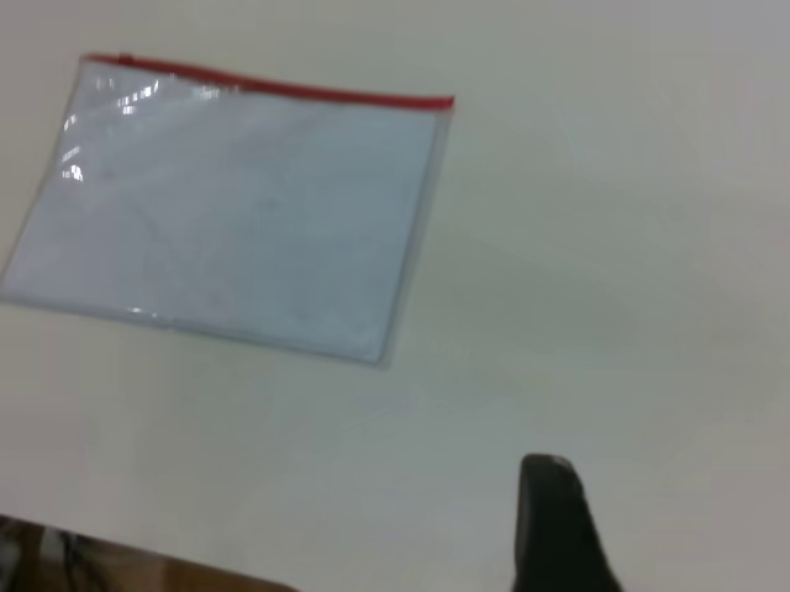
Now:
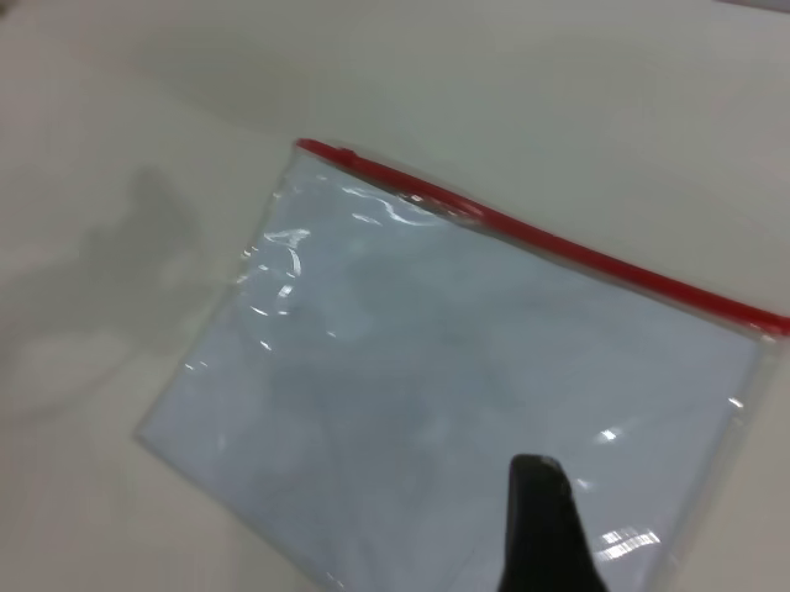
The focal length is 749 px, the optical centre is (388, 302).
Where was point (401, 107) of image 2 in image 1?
[161, 24]
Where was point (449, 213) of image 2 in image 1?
[219, 84]
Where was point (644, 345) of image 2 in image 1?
[369, 134]
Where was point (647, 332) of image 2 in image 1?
[369, 126]
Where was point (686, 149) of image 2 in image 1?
[366, 21]
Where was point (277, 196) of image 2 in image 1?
[73, 98]
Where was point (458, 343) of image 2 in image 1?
[248, 163]
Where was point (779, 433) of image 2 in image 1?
[455, 162]
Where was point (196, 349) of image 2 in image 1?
[32, 218]
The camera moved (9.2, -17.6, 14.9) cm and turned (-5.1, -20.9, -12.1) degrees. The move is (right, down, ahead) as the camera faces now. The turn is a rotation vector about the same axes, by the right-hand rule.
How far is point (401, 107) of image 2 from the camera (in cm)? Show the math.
Match in image 1: (161, 24)
Lens distortion: small
Without the rotation = (161, 24) rotated by (5.1, 20.9, 12.1) degrees = (506, -59)
Parallax in y = -59 - 107 = -166 px
Pixels from centre = -59 - 302 = -361 px
Depth = (focal length * move down - pixels from centre * move ahead) / parallax = (749 * (-17.6) - (-361) * 14.9) / (-166) = (-13182.4 - (-5378.9)) / (-166) = -7803.5 / (-166) = 47.0 cm
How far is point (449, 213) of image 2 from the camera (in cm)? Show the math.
Match in image 1: (219, 84)
Lens distortion: small
Without the rotation = (219, 84) rotated by (5.1, 20.9, 12.1) degrees = (551, 8)
Parallax in y = 8 - 213 = -205 px
Pixels from centre = 8 - 302 = -294 px
Depth = (focal length * move down - pixels from centre * move ahead) / parallax = (749 * (-17.6) - (-294) * 14.9) / (-205) = (-13182.4 - (-4380.6)) / (-205) = -8801.8 / (-205) = 42.9 cm
